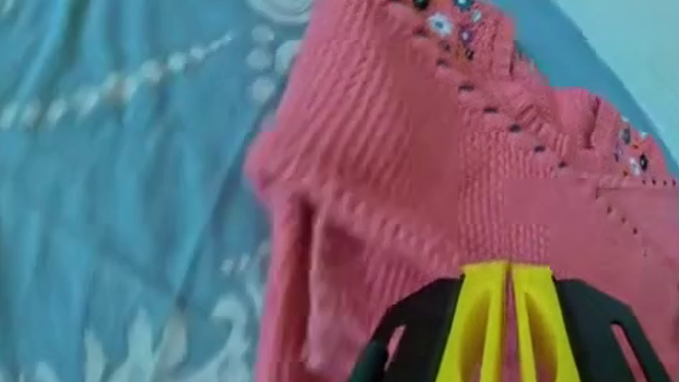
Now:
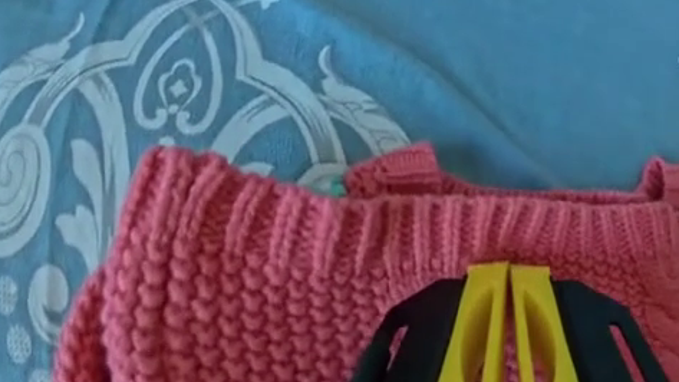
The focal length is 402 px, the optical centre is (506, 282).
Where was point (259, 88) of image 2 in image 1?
hidden
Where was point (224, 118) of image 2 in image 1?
hidden
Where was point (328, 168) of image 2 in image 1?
hidden
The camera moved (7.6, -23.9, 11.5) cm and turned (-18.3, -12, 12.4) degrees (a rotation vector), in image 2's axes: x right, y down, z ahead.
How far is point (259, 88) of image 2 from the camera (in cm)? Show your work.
Match in image 1: hidden, so can't triangulate
Depth by eye ≈ 19.1 cm
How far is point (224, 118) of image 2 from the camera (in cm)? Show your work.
Match in image 1: hidden, so can't triangulate
Depth by eye ≈ 18.1 cm
